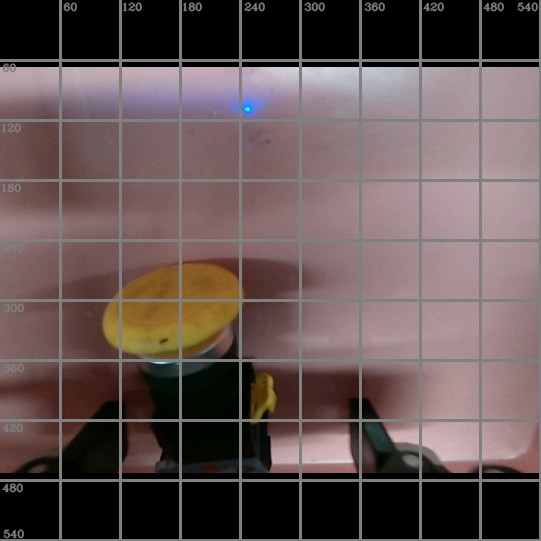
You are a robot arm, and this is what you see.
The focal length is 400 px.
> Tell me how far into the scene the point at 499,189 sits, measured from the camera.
The point at 499,189 sits about 11.7 cm away.
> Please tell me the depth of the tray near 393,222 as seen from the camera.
Somewhere near 12.1 cm.
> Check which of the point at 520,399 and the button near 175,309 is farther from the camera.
The point at 520,399 is the more distant one.
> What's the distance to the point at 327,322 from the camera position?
13.6 cm from the camera.
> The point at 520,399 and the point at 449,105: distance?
I get 11.1 cm.
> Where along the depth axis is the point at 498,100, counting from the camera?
Somewhere near 10.7 cm.
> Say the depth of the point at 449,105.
Looks like 10.7 cm.
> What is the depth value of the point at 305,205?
Looks like 11.9 cm.
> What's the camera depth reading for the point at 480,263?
Somewhere near 12.7 cm.
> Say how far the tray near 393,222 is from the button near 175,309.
Around 7.0 cm.
